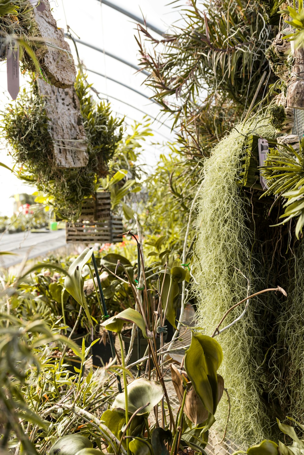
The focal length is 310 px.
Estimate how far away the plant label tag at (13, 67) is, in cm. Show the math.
Edge pixels: (12, 41), (13, 100)
Actual span: about 11.4 cm
Span in the image = sqrt((13 - 12)^2 + (100 - 41)^2) = 59 px
Distance from the camera = focal length * actual span / span in the image = 310 * 11.4 / 59 = 59.9 cm
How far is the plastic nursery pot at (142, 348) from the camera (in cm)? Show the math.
Edge pixels: (124, 347), (168, 336)
Actual span: about 16.9 cm
Span in the image = sqrt((168 - 124)^2 + (347 - 336)^2) = 45 px
Distance from the camera = focal length * actual span / span in the image = 310 * 16.9 / 45 = 116.4 cm
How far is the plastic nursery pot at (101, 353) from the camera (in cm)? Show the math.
Edge pixels: (101, 341), (101, 366)
Actual span: about 9.7 cm
Span in the image = 366 - 341 = 25 px
Distance from the camera = focal length * actual span / span in the image = 310 * 9.7 / 25 = 120.3 cm
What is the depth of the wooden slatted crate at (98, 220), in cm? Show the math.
Edge pixels: (65, 223), (122, 223)
Actual span: about 23.4 cm
Span in the image = 122 - 65 = 57 px
Distance from the camera = focal length * actual span / span in the image = 310 * 23.4 / 57 = 127.3 cm
